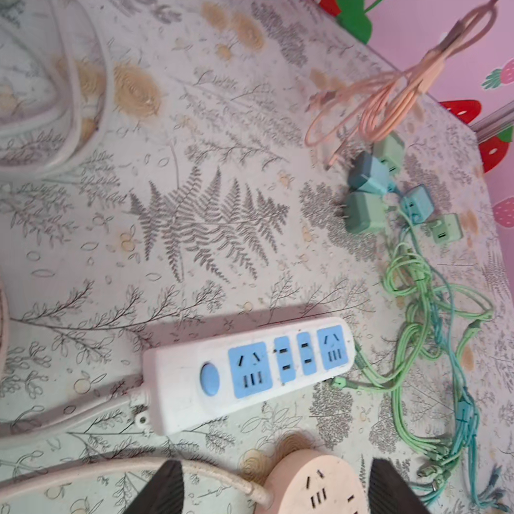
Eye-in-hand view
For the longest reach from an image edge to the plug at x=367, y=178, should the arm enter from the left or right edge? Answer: Left
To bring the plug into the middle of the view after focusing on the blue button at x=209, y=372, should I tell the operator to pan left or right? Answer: Right
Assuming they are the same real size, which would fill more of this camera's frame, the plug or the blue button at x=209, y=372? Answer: The blue button
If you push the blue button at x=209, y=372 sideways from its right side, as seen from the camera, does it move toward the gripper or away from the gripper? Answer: Away from the gripper
